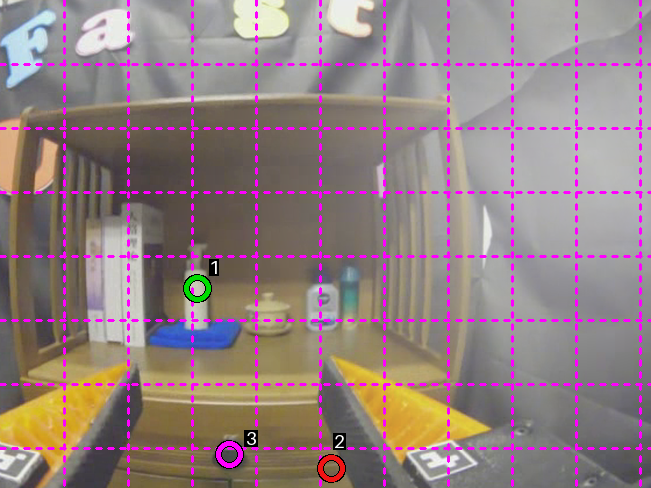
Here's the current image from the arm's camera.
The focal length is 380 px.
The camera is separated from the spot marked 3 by 33 cm.
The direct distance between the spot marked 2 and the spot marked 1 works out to 44 cm.
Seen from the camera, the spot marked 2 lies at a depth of 38 cm.
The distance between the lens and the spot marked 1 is 66 cm.
